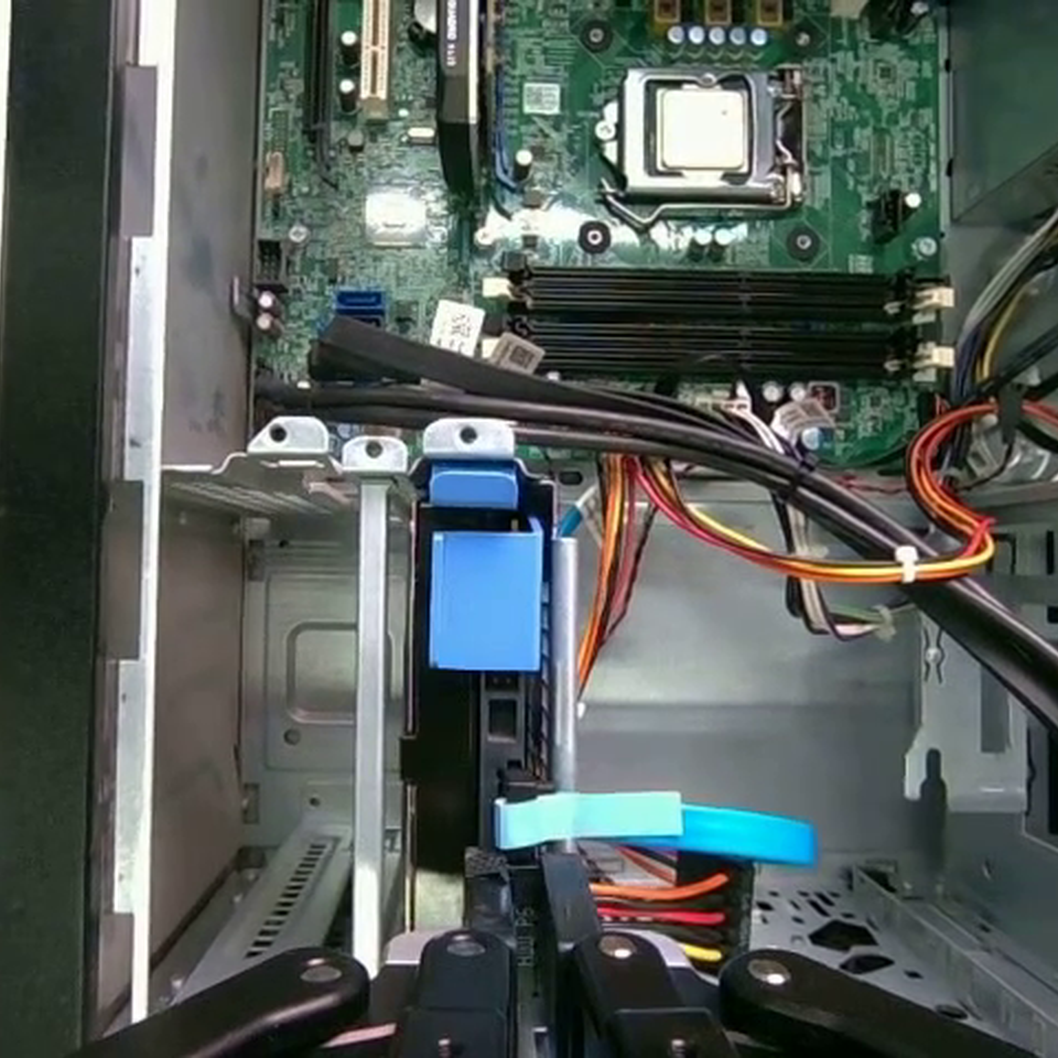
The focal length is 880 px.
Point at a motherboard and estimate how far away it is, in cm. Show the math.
Position in the image: (653, 192)
Opposite edges: (258, 231), (940, 231)
Size in the image = 940 − 258 = 682 px
Real size ≈ 24.4 cm
Depth = focal length × real size / size in the image = 880 × 24.4 / 682 = 31.5 cm
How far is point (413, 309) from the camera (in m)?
0.307
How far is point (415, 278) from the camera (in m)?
0.308
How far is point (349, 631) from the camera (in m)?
0.316
